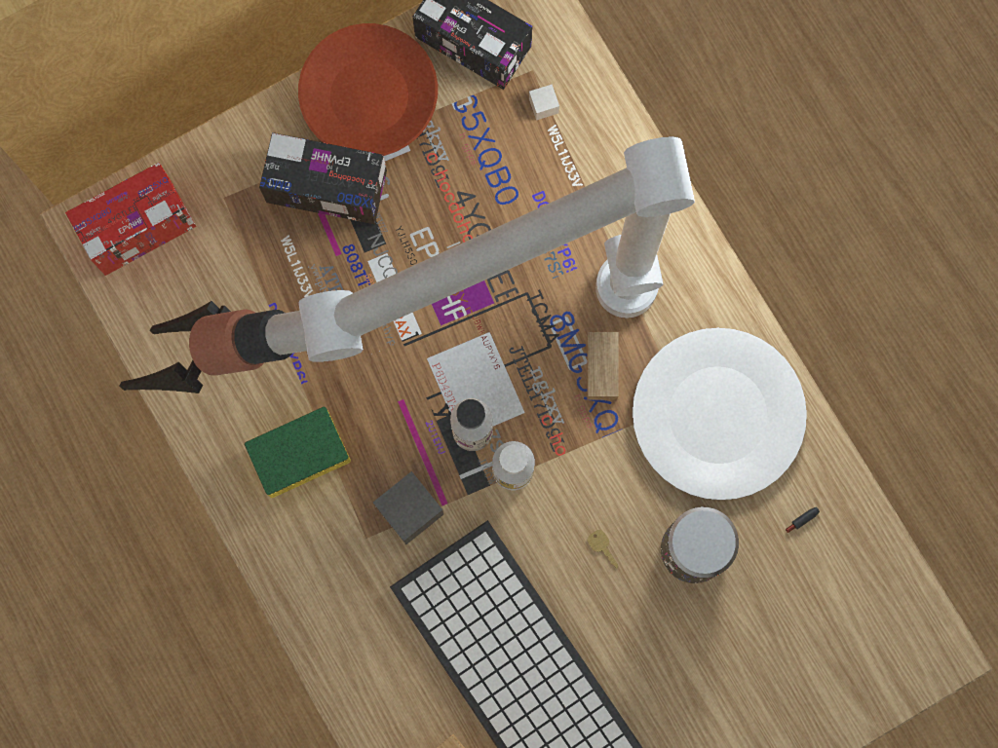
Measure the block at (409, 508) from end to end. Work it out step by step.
Real size ~ 5.7 cm
Edge pixels: (392, 487), (425, 528)
Size in the image = sqrt((425 - 392)**2 + (528 - 487)**2) = 53 px
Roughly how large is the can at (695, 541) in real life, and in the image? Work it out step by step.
Real size ~ 7.2 cm
Edge pixels: (675, 521), (724, 570)
Size in the image = sqrt((724 - 675)**2 + (570 - 521)**2) = 69 px
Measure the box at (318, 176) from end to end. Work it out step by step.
Real size ~ 13.3 cm
Edge pixels: (264, 166), (383, 190)
Size in the image = sqrt((383 - 264)**2 + (190 - 166)**2) = 121 px
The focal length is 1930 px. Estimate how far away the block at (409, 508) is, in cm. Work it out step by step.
Distance = focal length * real size / size in the image = 1930 * 5.7 / 53 = 207.6 cm
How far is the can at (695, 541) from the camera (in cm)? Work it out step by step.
Distance = focal length * real size / size in the image = 1930 * 7.2 / 69 = 201.4 cm
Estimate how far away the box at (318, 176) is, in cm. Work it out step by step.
Distance = focal length * real size / size in the image = 1930 * 13.3 / 121 = 212.1 cm
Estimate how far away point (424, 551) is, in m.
2.13
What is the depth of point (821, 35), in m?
3.20
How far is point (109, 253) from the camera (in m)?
2.12
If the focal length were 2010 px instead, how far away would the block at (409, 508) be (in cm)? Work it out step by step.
Distance = focal length * real size / size in the image = 2010 * 5.7 / 53 = 216.2 cm
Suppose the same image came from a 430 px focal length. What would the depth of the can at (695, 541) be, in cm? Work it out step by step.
Distance = focal length * real size / size in the image = 430 * 7.2 / 69 = 44.9 cm
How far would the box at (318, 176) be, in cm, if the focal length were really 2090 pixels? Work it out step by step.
Distance = focal length * real size / size in the image = 2090 * 13.3 / 121 = 229.7 cm
